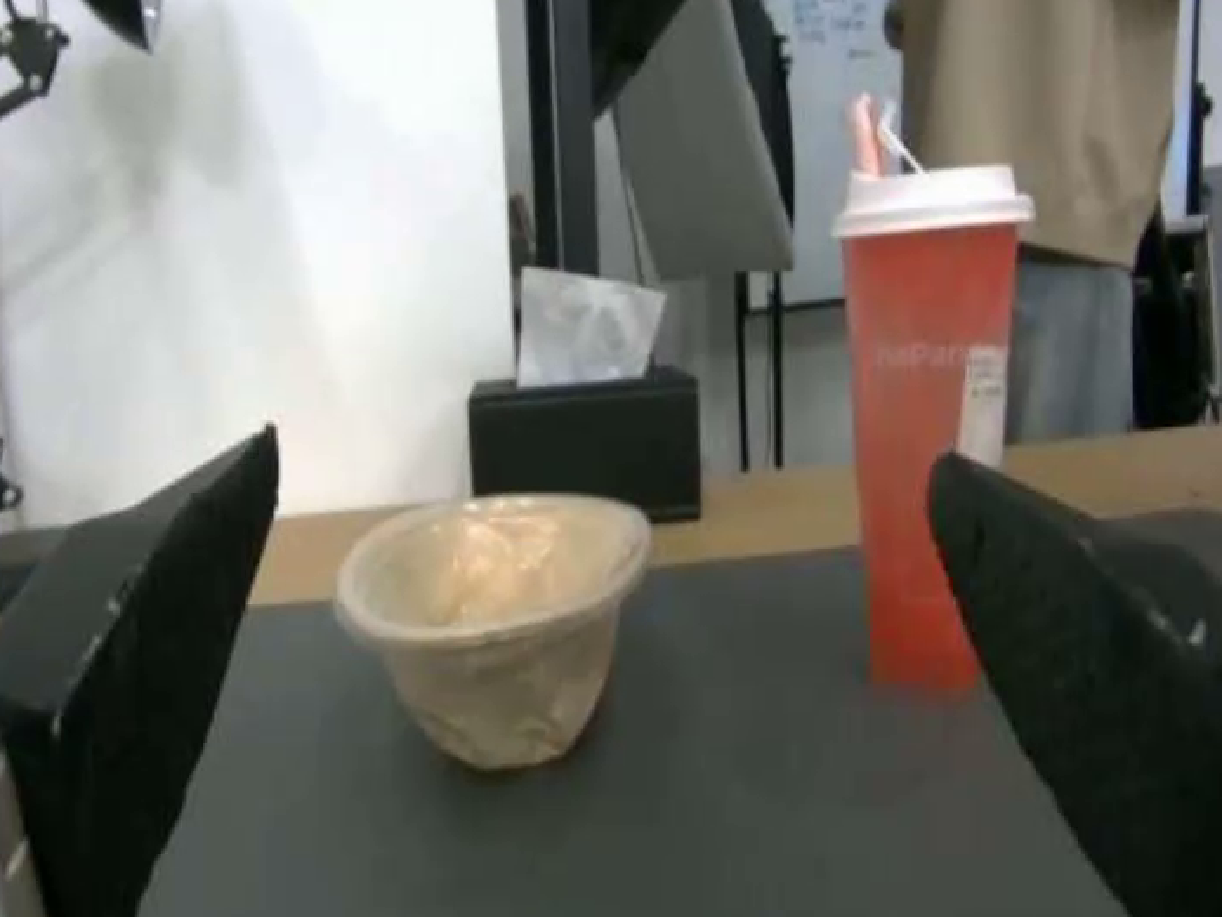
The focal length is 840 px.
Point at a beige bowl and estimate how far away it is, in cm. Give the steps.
Position in the image: (516, 681)
Edges: (351, 633), (615, 633)
Apparent size = 615 − 351 = 264 px
Physical size ≈ 11.4 cm
Depth = focal length × physical size ÷ apparent size = 840 × 11.4 ÷ 264 = 36.3 cm
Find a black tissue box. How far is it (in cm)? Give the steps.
Position in the image: (620, 438)
Edges: (471, 444), (698, 444)
Apparent size = 698 − 471 = 227 px
Physical size ≈ 19.2 cm
Depth = focal length × physical size ÷ apparent size = 840 × 19.2 ÷ 227 = 71.0 cm
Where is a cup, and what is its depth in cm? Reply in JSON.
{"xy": [927, 238], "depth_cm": 37.5}
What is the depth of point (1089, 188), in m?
1.113
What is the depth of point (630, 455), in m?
0.710
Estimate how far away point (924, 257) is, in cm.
37.7
